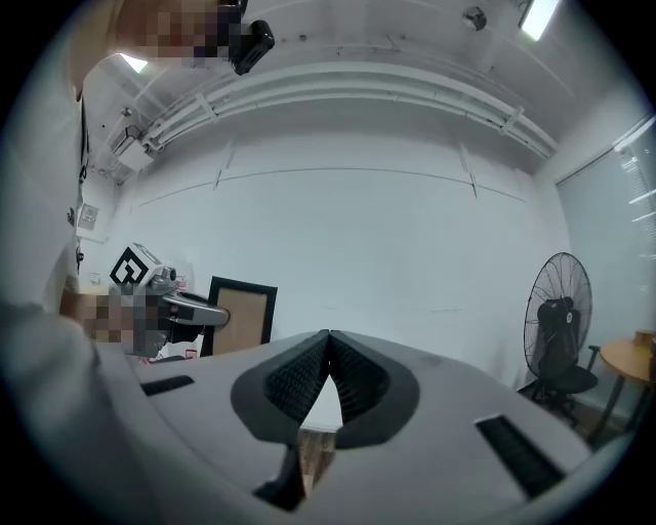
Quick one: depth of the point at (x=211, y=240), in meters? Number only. 1.133
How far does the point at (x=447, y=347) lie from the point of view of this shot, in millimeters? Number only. 861
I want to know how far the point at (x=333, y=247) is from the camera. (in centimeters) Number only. 103.1
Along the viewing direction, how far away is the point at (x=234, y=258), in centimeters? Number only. 108.9
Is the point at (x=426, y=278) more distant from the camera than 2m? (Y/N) N
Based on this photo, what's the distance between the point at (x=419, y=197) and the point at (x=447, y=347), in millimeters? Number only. 1119
